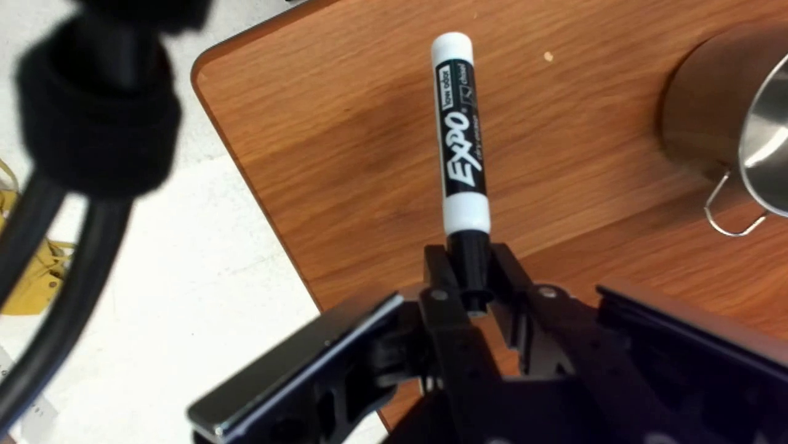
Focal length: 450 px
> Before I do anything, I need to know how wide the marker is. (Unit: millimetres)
16 millimetres.
